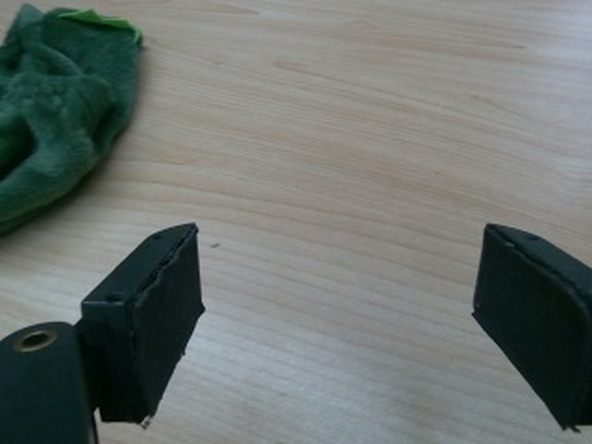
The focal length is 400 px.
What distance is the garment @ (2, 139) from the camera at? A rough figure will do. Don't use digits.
sixteen centimetres
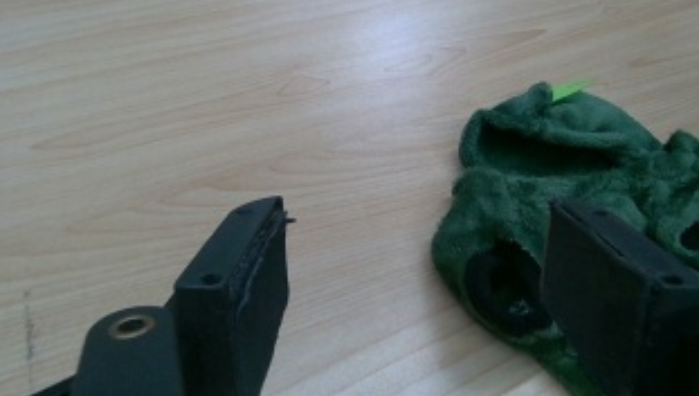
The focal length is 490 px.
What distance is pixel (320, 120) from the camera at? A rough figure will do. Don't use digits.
twenty-seven centimetres
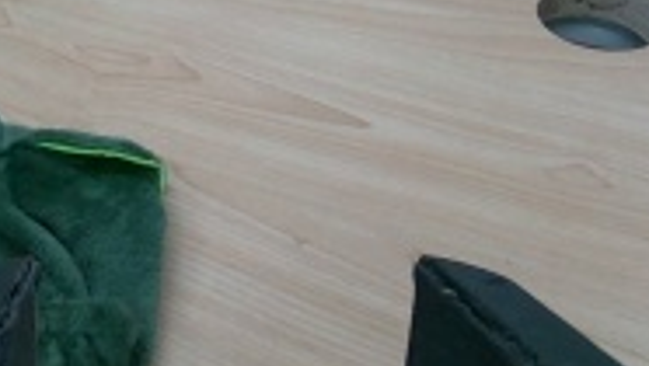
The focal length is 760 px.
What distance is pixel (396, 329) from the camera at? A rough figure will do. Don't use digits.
twenty-three centimetres
